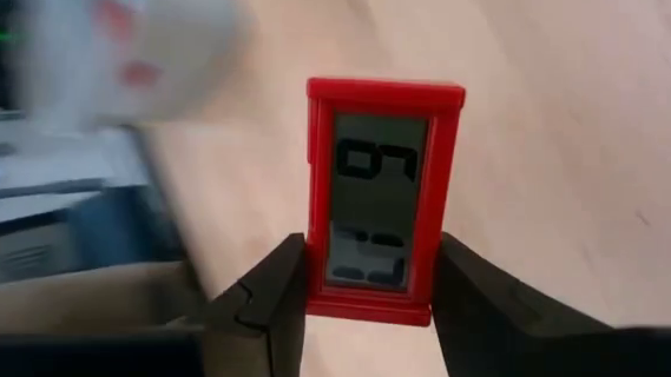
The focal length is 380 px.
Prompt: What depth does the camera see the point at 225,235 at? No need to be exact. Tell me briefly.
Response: It's about 28 centimeters away.

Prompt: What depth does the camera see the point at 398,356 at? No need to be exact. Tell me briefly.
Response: It's about 22 centimeters away.

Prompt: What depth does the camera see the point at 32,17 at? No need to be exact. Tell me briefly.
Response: It's about 27 centimeters away.

